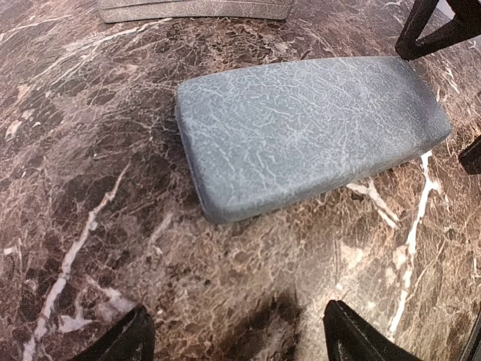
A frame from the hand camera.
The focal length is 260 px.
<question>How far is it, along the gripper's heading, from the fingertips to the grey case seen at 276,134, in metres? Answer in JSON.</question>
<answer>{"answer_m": 0.038}</answer>
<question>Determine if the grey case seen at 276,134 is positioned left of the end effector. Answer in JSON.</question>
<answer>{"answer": false}</answer>
